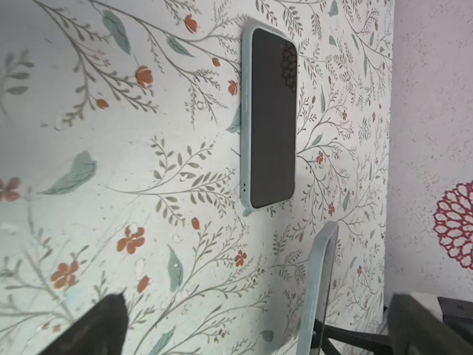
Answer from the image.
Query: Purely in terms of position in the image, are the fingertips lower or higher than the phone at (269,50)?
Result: Lower
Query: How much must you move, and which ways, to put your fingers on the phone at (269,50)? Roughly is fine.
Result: Right by 0.01 m, then up by 0.05 m, then forward by 0.20 m
